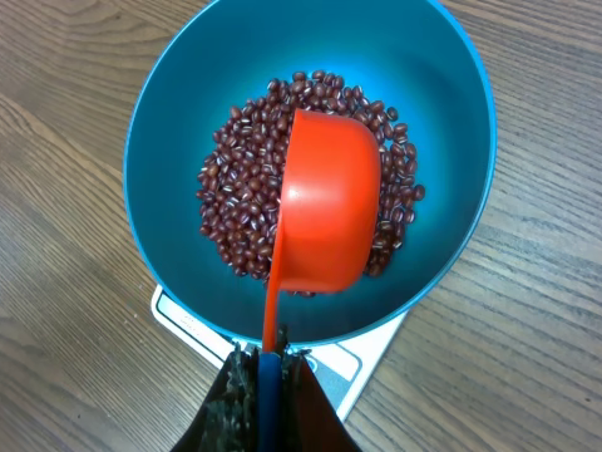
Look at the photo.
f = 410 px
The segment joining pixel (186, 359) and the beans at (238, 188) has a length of 6in.
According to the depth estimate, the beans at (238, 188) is 9in from the camera.
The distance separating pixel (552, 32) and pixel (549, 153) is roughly 3in.
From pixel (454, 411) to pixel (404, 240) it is 4in.
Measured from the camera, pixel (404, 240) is 8in away.
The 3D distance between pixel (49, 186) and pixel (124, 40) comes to 6in.
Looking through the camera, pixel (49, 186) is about 14in away.
